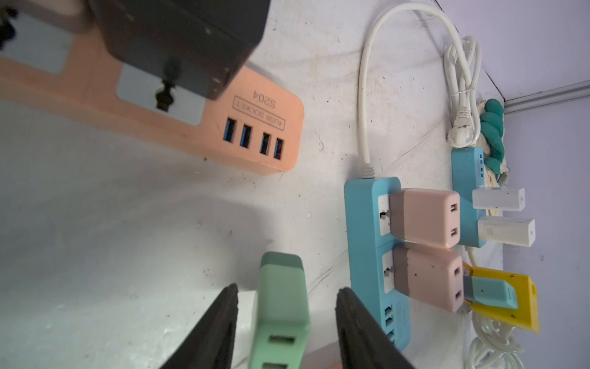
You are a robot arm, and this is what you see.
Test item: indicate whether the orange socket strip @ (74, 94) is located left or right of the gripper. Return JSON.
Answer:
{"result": "left"}
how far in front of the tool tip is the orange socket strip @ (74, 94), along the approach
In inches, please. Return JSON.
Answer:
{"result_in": 0.9}
